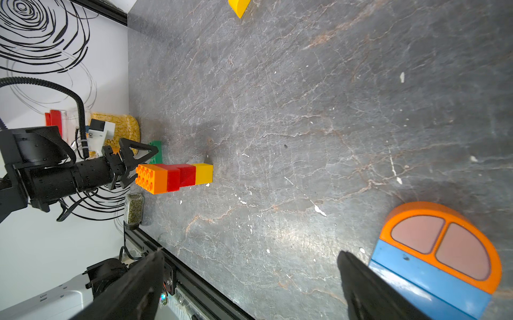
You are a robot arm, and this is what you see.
To line up with the dome at 441,247, the gripper must shift right.
Counting only the direction the gripper points, the dome at 441,247 is ahead of the jaw tips by twenty-nine millimetres.
